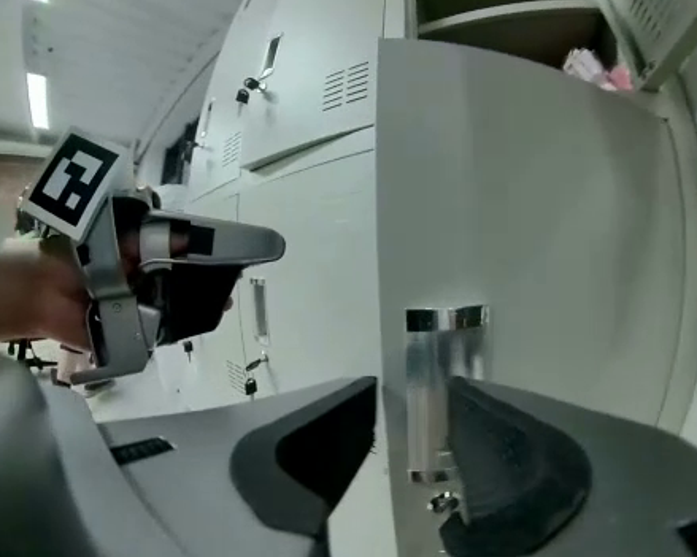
Operator: Let me know the depth of point (x=342, y=121). Answer in m.
Robot: 0.264 m
Operator: Using depth, how far is point (x=327, y=364) from point (x=258, y=267) (m)?
Robot: 0.183 m
Operator: Is point (x=327, y=364) nearer to the point the photo was taken from than point (x=258, y=267)? Write 1 for yes and 0 for no.
Robot: 1
Operator: What depth would a depth sensor at the camera report for point (x=215, y=215) (m)?
Robot: 0.473 m
Operator: How far does point (x=288, y=310) lie from the point of view of this shot (m)?
Robot: 0.350 m
